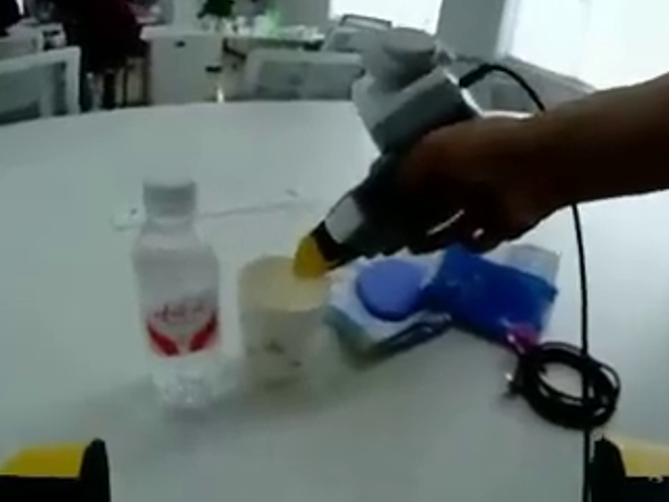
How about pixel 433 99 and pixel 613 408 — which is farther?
pixel 613 408

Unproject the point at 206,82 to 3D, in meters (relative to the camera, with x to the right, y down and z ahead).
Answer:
(-0.975, -1.229, 3.053)

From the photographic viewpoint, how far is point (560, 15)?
2138 mm

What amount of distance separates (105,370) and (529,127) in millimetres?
364

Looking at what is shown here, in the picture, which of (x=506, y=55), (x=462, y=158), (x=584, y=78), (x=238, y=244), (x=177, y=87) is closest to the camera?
(x=462, y=158)

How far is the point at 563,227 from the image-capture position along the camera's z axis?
23.77 inches

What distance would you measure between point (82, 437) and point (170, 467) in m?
0.076

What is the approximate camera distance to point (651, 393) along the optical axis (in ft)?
1.111

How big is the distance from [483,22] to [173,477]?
304.8cm

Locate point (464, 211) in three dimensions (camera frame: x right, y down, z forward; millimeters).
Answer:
(82, -25, 273)

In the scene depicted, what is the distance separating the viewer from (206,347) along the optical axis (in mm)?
293

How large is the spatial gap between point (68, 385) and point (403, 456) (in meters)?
0.275

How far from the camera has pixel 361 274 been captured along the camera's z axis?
45.0cm

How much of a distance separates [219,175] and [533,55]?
2.525 m

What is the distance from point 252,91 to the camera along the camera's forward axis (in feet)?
3.822

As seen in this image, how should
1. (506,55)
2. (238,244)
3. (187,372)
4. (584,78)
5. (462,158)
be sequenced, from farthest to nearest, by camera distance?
(506,55) > (584,78) > (238,244) > (187,372) > (462,158)

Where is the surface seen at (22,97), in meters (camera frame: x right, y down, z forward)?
(-0.800, -0.367, 0.867)

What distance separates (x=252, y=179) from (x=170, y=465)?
451mm

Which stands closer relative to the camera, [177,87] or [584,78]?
[584,78]

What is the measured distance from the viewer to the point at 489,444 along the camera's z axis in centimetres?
30.4

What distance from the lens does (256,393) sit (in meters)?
0.335

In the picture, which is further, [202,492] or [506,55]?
[506,55]

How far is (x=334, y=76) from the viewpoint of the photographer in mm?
1228
